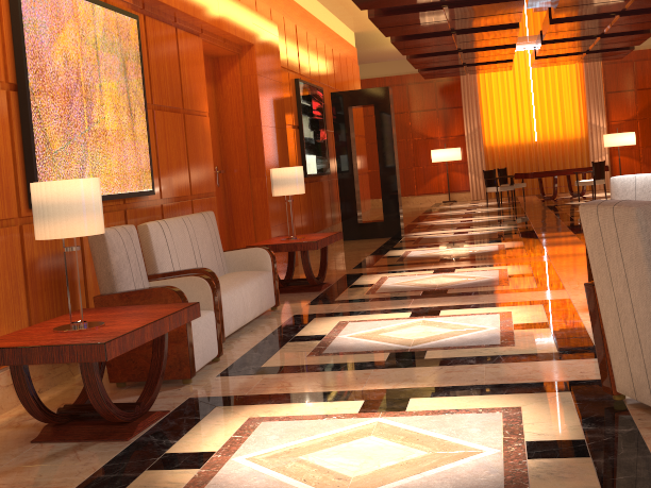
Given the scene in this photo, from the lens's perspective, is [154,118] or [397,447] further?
[154,118]

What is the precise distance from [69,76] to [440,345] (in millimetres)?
3035

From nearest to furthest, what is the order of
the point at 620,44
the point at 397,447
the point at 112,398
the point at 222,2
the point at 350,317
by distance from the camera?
the point at 397,447, the point at 112,398, the point at 350,317, the point at 222,2, the point at 620,44

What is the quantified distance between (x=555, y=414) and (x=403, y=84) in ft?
76.0

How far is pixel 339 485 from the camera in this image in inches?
144

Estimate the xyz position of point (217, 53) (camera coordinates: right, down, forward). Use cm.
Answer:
(-123, -216, 1061)

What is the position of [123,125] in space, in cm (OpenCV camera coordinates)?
(-152, -89, 708)

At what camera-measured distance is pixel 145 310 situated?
5.11 meters

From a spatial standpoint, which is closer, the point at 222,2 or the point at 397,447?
the point at 397,447

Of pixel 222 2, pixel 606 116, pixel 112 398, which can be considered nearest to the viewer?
pixel 112 398

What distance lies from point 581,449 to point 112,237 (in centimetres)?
319

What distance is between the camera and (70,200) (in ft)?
14.8

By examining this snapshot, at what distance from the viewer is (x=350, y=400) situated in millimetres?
4963

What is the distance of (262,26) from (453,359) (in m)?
6.66

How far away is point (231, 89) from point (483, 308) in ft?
15.5

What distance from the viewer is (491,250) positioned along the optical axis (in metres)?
12.1

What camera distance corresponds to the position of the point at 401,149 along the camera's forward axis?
27.0 meters

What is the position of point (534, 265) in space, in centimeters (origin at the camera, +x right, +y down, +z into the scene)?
(223, 22, 1011)

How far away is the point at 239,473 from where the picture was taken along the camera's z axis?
3.91m

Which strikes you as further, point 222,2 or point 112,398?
point 222,2

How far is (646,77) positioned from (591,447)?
77.9 feet

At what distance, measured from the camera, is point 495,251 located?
11.9 m

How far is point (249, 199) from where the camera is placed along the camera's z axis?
1101 cm
